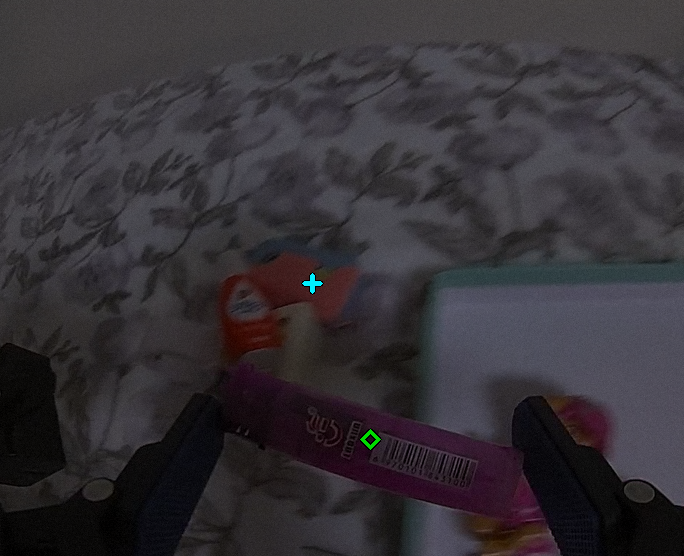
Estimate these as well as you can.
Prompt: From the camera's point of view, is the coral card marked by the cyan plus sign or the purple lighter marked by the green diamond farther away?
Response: the coral card

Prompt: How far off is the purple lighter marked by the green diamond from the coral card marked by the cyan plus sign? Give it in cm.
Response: 14.7 cm

